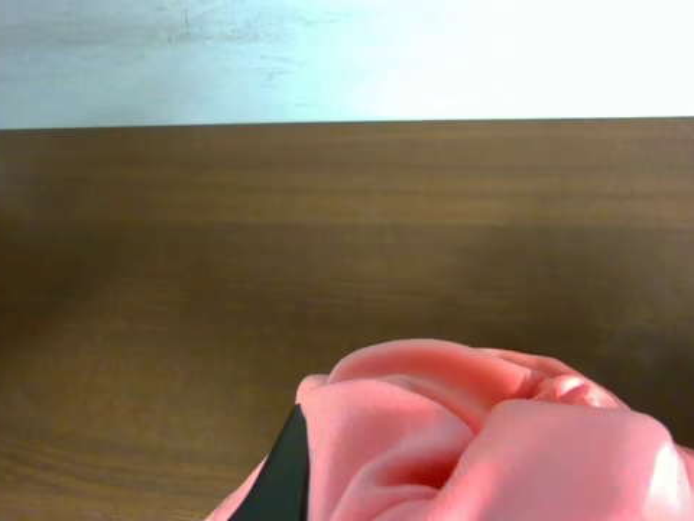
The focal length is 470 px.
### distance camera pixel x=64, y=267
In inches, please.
20

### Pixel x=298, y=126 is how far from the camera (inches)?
22

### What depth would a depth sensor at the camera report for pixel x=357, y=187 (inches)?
20

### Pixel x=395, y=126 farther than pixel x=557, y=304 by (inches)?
5

